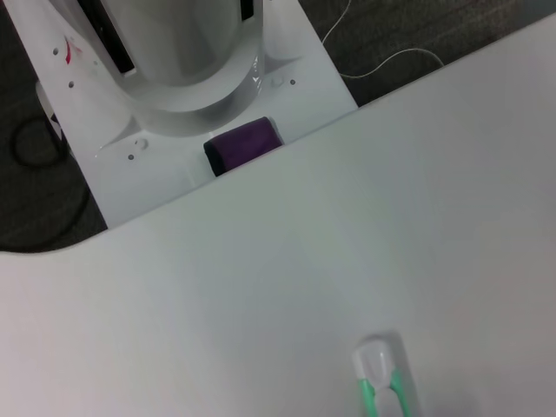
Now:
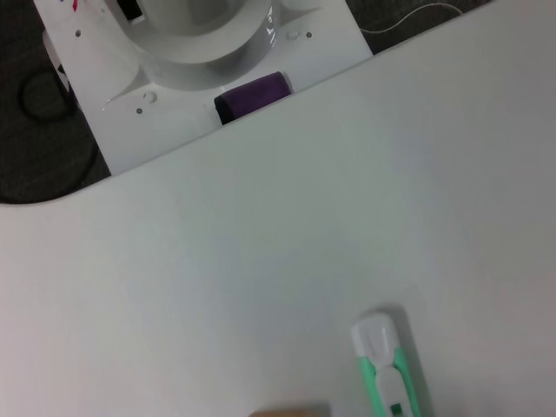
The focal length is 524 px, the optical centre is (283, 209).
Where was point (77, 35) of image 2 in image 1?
[70, 86]
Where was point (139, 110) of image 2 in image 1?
[131, 156]
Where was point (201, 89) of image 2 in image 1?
[191, 135]
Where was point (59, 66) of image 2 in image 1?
[52, 115]
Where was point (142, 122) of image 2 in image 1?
[134, 169]
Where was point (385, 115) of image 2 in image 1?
[371, 161]
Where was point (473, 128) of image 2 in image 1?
[450, 170]
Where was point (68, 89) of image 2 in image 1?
[60, 138]
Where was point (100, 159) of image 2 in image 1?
[91, 203]
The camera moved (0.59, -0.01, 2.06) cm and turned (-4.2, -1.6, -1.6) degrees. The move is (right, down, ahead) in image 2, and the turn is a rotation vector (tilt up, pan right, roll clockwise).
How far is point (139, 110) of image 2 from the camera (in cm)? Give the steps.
Same point in image 1: (131, 156)
Lens distortion: small
Corrected for the turn = (131, 156) rotated by (4.2, 1.6, 1.6) degrees = (147, 113)
Disparity in x = 147 − 139 = 8 px, too small to triangulate
Estimated depth ≈ 74.1 cm
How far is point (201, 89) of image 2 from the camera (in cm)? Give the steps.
Same point in image 1: (191, 135)
Lens distortion: small
Corrected for the turn = (191, 135) rotated by (4.2, 1.6, 1.6) degrees = (208, 93)
Disparity in x = 208 − 201 = 7 px, too small to triangulate
Estimated depth ≈ 74.4 cm
